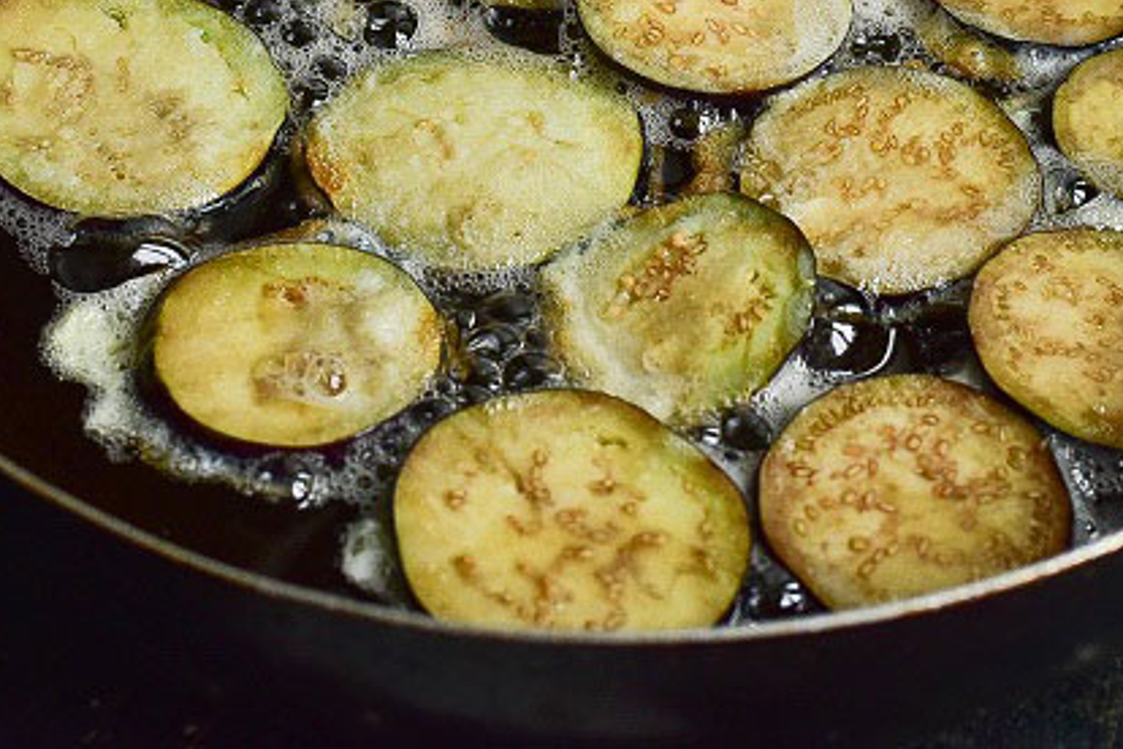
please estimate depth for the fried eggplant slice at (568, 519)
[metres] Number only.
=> 0.450
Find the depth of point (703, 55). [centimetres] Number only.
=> 51.7
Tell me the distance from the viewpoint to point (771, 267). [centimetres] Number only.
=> 48.1
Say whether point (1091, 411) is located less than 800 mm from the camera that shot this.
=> Yes.
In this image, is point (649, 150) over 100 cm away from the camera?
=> No.
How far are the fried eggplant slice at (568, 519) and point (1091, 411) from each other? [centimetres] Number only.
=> 8.5
